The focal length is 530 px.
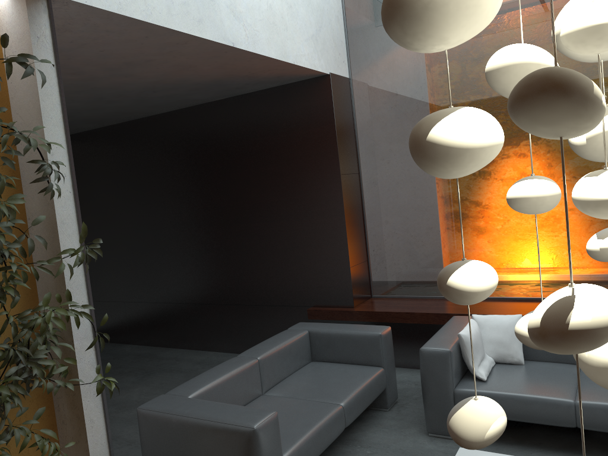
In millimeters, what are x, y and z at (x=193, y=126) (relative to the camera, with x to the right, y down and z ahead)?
(-1318, -1212, 6269)

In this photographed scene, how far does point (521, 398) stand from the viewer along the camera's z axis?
11.3 ft

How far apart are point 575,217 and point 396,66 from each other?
89.2 inches

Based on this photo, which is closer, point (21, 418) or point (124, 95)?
point (21, 418)

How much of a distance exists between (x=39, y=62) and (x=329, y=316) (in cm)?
373

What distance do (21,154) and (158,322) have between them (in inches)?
192

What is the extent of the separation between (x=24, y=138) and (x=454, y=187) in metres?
4.01

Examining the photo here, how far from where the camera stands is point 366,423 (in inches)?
163

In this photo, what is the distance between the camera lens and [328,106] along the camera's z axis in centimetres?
534

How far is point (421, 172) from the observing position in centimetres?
541

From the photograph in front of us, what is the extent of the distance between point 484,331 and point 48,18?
3.56m

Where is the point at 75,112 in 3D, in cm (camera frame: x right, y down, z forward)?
(-254, -129, 587)

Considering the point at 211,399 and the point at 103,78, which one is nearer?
the point at 211,399

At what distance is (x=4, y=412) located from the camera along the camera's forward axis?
2.33 meters

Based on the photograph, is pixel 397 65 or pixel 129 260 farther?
pixel 129 260

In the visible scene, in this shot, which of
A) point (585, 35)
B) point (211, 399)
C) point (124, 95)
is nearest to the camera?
point (585, 35)

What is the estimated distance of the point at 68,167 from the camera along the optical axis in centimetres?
272

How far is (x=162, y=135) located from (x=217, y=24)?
9.68ft

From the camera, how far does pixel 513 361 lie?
3959 mm

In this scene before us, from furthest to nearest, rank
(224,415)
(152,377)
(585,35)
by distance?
(152,377)
(224,415)
(585,35)

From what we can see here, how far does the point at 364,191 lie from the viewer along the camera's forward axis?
5764 mm

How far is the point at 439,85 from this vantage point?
5.23 m

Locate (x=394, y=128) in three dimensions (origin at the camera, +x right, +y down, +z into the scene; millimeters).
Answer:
(948, -1041, 5511)
